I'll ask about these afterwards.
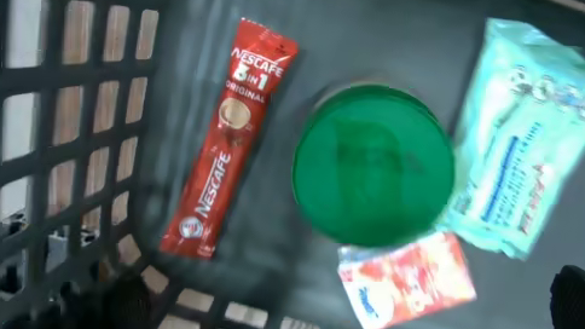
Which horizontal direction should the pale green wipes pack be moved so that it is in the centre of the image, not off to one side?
left
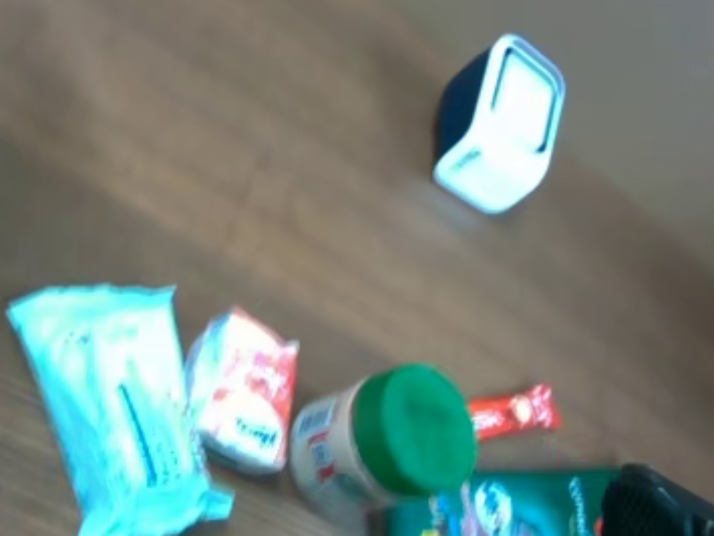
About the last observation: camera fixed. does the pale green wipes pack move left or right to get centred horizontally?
right
